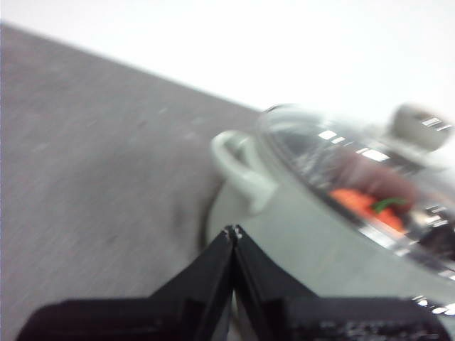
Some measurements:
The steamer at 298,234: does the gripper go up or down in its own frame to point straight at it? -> down
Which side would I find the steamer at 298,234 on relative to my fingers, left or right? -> right
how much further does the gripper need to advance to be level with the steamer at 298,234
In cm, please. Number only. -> 6.6
